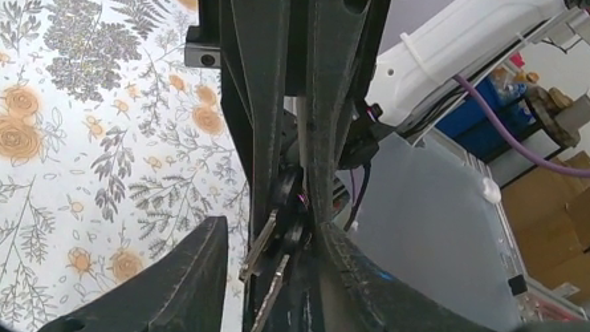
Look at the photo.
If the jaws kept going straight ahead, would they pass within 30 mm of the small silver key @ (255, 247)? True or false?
True
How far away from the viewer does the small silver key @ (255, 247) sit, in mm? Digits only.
158
